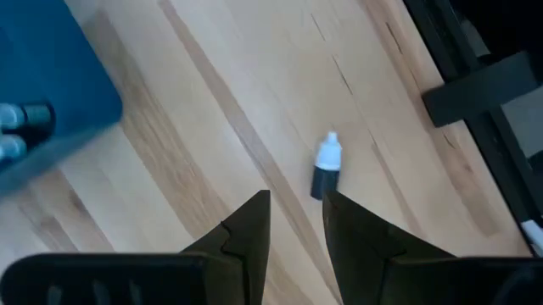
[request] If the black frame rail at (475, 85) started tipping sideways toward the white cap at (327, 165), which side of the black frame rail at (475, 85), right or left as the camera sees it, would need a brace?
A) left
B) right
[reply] A
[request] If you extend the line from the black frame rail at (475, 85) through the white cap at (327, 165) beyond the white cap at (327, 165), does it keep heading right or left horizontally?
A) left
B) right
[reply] A
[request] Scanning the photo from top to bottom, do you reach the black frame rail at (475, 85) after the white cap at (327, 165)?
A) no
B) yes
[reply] A
